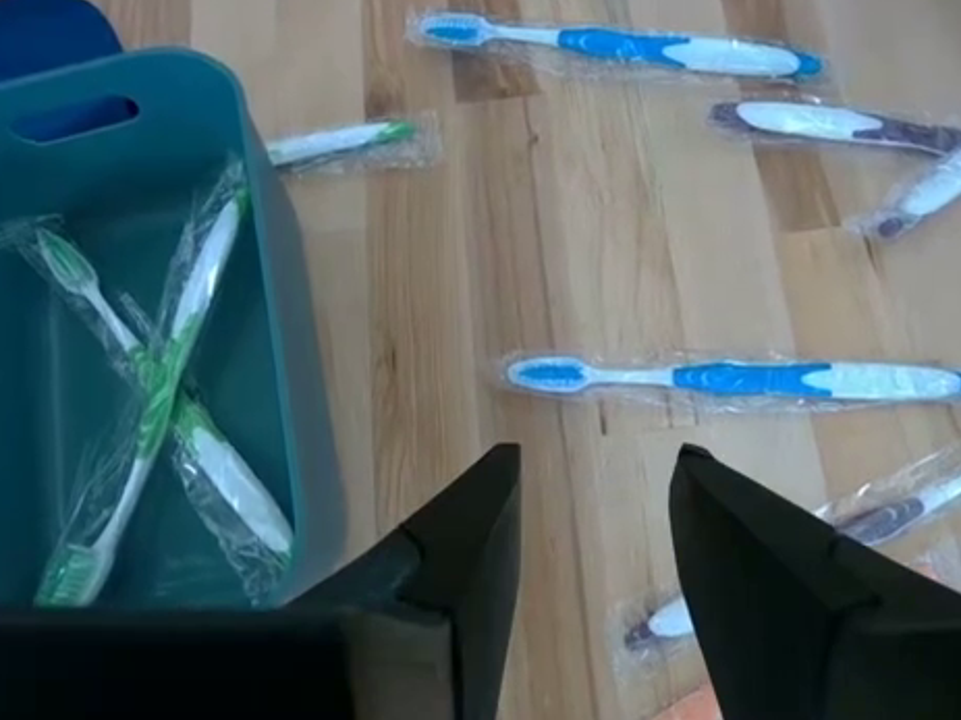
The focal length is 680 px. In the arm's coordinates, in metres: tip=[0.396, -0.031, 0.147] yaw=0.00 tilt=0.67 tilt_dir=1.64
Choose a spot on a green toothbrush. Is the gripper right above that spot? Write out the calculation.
Green toothbrush: pixel (79, 569)
Going straight down, the gripper lands at: (586, 531)
Gap right in the picture ≈ -0.187 m
Gap up in the picture ≈ -0.015 m
Picture right, in the arm's axes = (cos(yaw), sin(yaw)) = (cos(0.00), sin(0.00)) = (1.000, 0.000)
Picture up, in the arm's axes = (-sin(yaw), cos(yaw)) = (0.000, 1.000)
Move = gap right × picture right + gap up × picture up = -0.187 × (1.000, 0.000) + (-0.015) × (0.000, 1.000) = (-0.187, -0.015) m
Target = tip + move = (0.396, -0.031) + (-0.187, -0.015) = (0.209, -0.046) m
Distance to move = √((-0.187)² + (-0.015)²) = 0.188 m
Lined up (within 0.02 m)? 0.188 ≥ 0.02, so no
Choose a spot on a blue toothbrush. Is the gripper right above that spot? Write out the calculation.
Blue toothbrush: pixel (710, 54)
Going straight down, the gripper lands at: (586, 531)
Gap right in the picture ≈ 0.062 m
Gap up in the picture ≈ 0.211 m
Picture right, in the arm's axes = (cos(yaw), sin(yaw)) = (cos(0.00), sin(0.00)) = (1.000, 0.000)
Picture up, in the arm's axes = (-sin(yaw), cos(yaw)) = (0.000, 1.000)
Move = gap right × picture right + gap up × picture up = 0.062 × (1.000, 0.000) + 0.211 × (0.000, 1.000) = (0.062, 0.211) m
Target = tip + move = (0.396, -0.031) + (0.062, 0.211) = (0.458, 0.180) m
Distance to move = √(0.062² + 0.211²) = 0.220 m
Lined up (within 0.02 m)? 0.220 ≥ 0.02, so no
